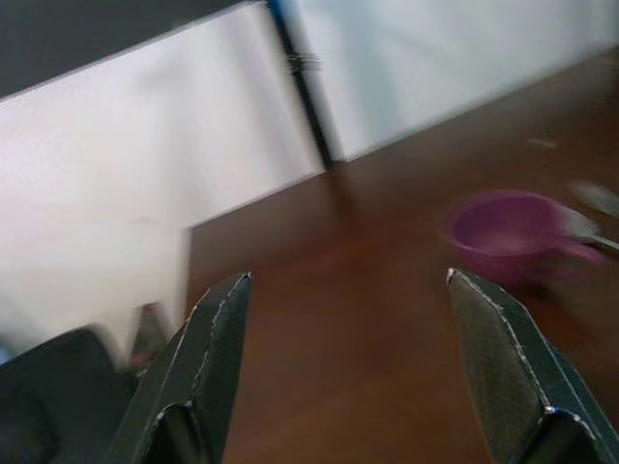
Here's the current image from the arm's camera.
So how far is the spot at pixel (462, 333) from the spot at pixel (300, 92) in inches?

Roughly 28.6 inches.

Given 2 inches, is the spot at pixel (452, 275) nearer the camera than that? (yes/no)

No.

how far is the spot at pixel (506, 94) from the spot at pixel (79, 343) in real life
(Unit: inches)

roughly 41.5 inches

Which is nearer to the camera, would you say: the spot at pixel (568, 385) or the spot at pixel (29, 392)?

The spot at pixel (568, 385) is in front.

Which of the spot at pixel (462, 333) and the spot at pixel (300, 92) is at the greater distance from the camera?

It's the spot at pixel (300, 92).

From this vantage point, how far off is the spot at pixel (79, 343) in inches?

33.1 inches.

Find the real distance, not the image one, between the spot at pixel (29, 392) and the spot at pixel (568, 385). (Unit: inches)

Somewhere around 42.2 inches.

